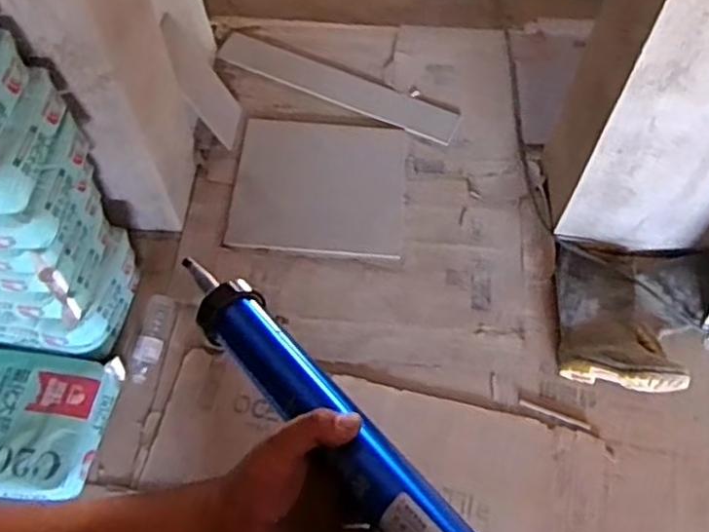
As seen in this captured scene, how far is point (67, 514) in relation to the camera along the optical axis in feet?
1.625

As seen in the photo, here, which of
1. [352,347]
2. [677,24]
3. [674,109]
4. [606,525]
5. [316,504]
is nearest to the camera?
[316,504]

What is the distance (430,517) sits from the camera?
0.498 metres

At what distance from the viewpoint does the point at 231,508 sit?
0.528m

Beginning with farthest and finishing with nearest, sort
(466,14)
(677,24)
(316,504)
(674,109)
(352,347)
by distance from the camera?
(466,14), (352,347), (674,109), (677,24), (316,504)

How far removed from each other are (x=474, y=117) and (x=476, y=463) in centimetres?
104.0

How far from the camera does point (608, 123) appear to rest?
1.432 metres

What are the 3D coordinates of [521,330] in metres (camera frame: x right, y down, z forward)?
(0.422, 0.156, 1.792)

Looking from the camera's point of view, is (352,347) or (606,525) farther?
(352,347)

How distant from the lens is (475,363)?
1.759 m

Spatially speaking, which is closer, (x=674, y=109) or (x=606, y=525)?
(x=674, y=109)

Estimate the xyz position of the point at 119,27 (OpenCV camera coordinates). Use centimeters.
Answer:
(-46.9, -47.9, 136.9)

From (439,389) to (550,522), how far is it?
37.3cm

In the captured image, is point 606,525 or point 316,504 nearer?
point 316,504

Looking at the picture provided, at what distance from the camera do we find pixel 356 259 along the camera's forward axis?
1917 mm

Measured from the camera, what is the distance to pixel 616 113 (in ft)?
4.592

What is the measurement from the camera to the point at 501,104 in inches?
84.76

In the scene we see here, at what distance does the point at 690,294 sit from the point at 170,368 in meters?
1.318

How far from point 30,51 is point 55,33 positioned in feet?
0.189

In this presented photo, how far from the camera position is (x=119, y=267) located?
173.1 cm

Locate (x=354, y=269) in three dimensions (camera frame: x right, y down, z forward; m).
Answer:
(0.001, 0.002, 1.895)

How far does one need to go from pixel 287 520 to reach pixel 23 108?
1.030m

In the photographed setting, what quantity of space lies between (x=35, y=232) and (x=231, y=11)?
146.5cm
